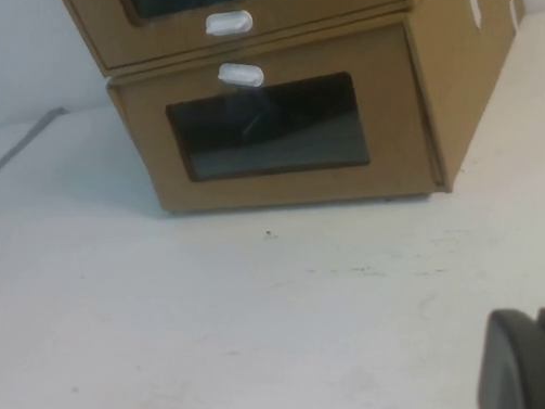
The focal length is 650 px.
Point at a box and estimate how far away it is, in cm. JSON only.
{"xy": [358, 110], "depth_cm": 49.5}
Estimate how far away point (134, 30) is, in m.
0.535
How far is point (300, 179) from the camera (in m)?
0.557
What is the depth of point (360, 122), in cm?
50.0
